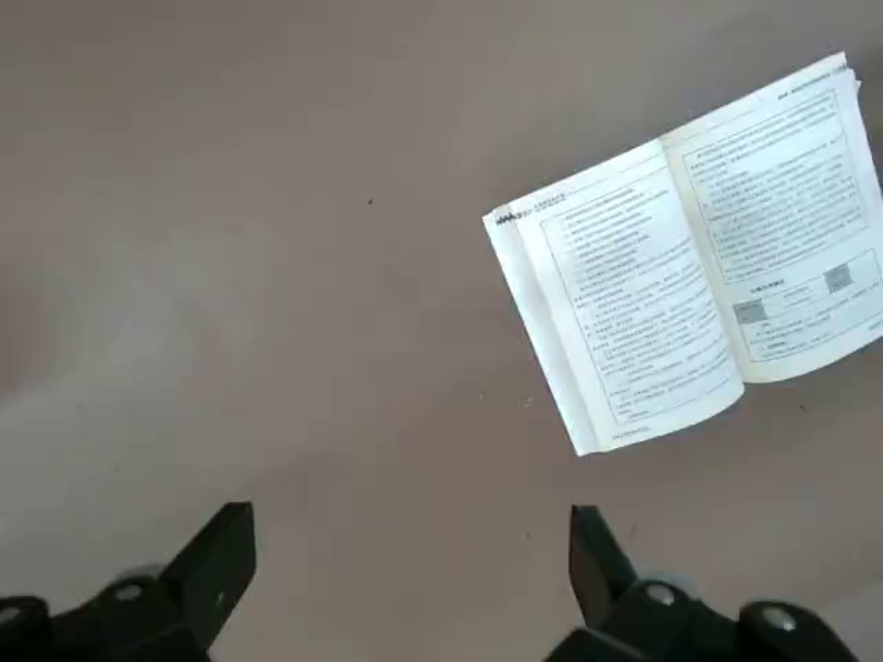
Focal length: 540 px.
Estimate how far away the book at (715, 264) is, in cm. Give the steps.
True span ≈ 23.9 cm
Opposite edges: (659, 138), (768, 380)
Span in pixels = √((768 - 659)² + (380 - 138)²) = 265 px
Depth = focal length · true span / span in pixels = 540 · 23.9 / 265 = 48.7 cm
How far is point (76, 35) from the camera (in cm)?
40.2
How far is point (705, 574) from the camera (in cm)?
53.7
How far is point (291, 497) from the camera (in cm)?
48.2
